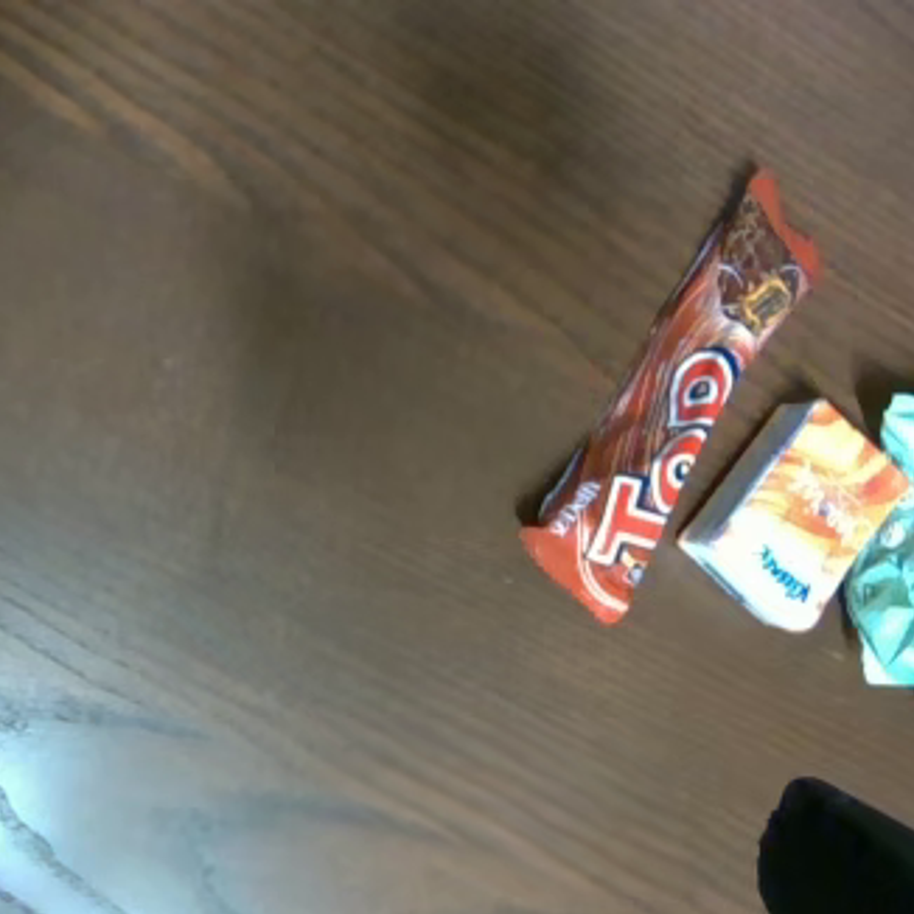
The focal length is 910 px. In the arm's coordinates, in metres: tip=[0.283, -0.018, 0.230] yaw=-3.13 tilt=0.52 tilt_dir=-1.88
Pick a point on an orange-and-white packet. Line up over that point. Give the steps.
Orange-and-white packet: pixel (609, 506)
Where the gripper would land: (206, 620)
Error right in the picture ≈ 0.143 m
Error up in the picture ≈ 0.042 m
Picture right, in the arm's axes = (cos(yaw), sin(yaw)) = (cos(-3.13), sin(-3.13)) = (-1.000, -0.012)
Picture up, in the arm's axes = (-sin(yaw), cos(yaw)) = (0.012, -1.000)
Move = error right * picture right + error up * picture up = 0.143 * (-1.000, -0.012) + 0.042 * (0.012, -1.000) = (-0.142, -0.044) m
Goal = tip + move = (0.283, -0.018) + (-0.142, -0.044) = (0.141, -0.062) m
Distance to move = sqrt((-0.142)^2 + (-0.044)^2) = 0.149 m
Already lined up (within 0.02 m)? 0.149 >= 0.02, so no
